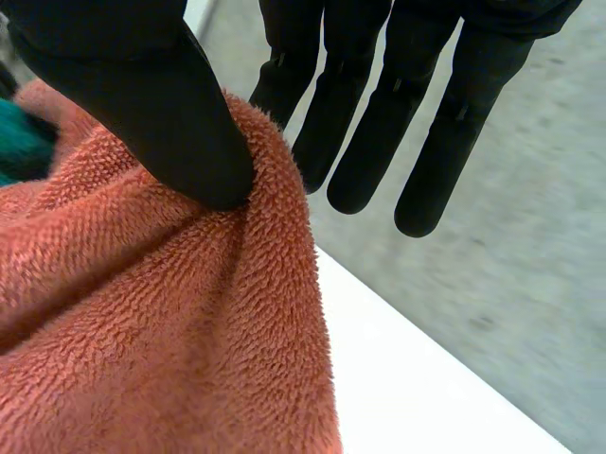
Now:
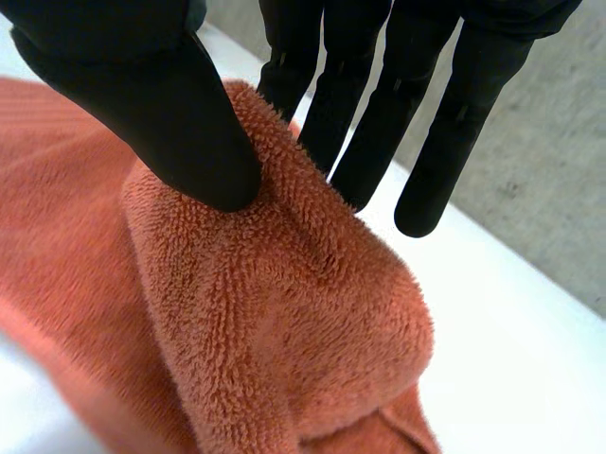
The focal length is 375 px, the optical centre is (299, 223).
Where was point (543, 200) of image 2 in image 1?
[515, 335]
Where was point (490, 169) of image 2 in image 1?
[461, 300]
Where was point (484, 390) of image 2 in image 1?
out of view
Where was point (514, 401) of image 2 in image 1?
out of view
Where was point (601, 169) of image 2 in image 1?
[567, 308]
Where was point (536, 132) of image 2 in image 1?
[501, 267]
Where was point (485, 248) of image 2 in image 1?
[461, 385]
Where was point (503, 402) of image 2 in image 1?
out of view
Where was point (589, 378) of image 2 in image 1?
out of view
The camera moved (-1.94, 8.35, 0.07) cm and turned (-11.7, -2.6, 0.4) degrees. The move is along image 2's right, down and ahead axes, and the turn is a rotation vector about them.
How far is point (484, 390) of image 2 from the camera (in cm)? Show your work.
In image 1: out of view, so can't triangulate
Depth by eye ≈ 37.9 cm
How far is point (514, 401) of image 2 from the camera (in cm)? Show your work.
In image 1: out of view, so can't triangulate
Depth by eye ≈ 38.4 cm
